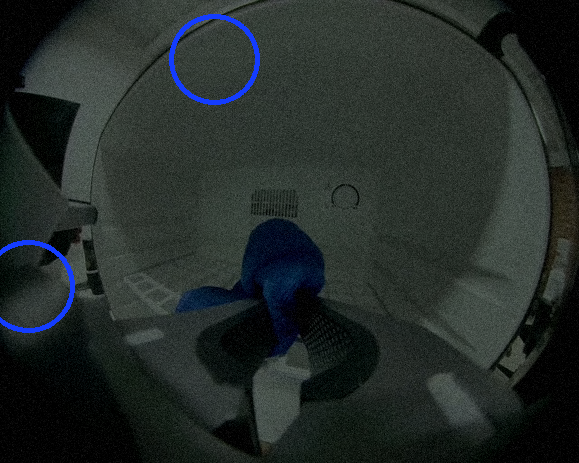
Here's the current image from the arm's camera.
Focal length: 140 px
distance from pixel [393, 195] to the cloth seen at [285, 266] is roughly 16 centimetres
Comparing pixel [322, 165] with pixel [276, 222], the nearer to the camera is pixel [276, 222].
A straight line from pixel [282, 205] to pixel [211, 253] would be 19 centimetres long.
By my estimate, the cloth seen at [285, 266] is 8 centimetres from the camera.
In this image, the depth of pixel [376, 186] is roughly 19 centimetres.
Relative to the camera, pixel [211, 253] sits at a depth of 27 centimetres.
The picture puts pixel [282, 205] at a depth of 23 centimetres.
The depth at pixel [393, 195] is 15 centimetres.
